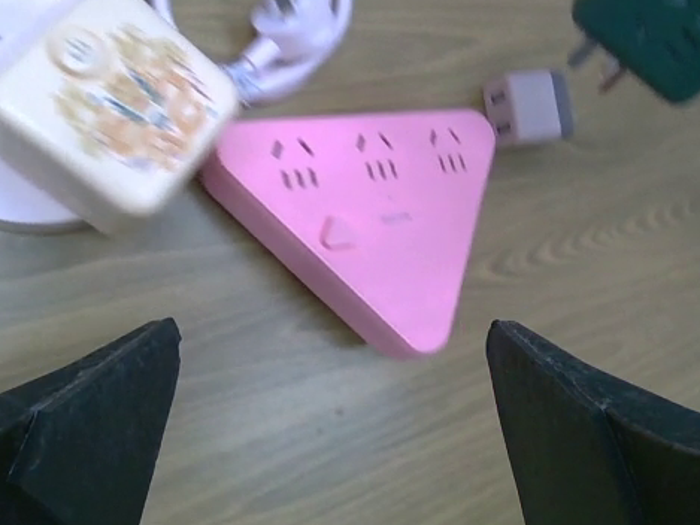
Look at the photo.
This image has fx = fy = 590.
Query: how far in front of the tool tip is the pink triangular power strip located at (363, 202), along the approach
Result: 0.107 metres
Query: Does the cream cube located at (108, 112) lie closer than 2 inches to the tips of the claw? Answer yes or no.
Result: no
